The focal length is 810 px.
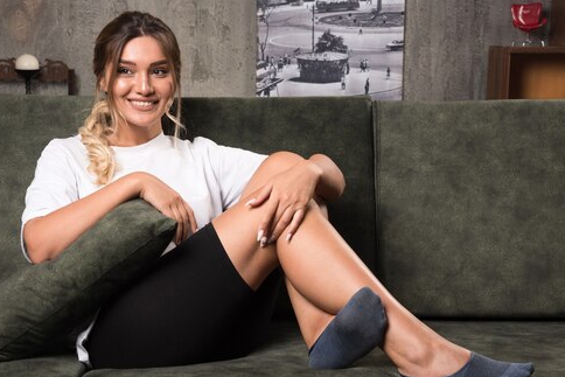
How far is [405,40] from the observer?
14.8 ft

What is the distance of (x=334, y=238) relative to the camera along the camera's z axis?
163 centimetres

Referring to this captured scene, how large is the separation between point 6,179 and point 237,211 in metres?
0.67

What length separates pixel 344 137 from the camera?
2075 mm

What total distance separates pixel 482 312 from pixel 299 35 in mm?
2733

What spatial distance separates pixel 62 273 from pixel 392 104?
3.21 feet

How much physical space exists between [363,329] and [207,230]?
0.38 meters

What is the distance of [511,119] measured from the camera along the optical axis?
2087 mm

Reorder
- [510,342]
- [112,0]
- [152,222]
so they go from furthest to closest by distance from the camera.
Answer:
[112,0], [510,342], [152,222]

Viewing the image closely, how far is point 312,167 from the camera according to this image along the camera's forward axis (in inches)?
69.2

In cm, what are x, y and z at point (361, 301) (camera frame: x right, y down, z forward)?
(15, 21, 150)

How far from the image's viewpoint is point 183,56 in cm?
446

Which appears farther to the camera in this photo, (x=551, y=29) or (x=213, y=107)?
(x=551, y=29)

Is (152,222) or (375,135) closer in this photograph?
(152,222)

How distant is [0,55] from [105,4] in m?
0.64

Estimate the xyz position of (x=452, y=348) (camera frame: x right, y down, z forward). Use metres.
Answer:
(0.32, 0.30, 1.54)

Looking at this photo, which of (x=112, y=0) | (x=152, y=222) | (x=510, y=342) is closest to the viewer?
(x=152, y=222)

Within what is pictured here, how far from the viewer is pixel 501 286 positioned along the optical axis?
2020mm

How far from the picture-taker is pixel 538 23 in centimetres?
435

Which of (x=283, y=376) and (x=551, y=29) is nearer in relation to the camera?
(x=283, y=376)

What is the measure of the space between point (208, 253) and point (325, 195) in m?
0.35

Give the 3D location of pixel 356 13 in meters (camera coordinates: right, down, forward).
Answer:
(0.41, -0.96, 4.47)

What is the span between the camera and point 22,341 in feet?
5.13
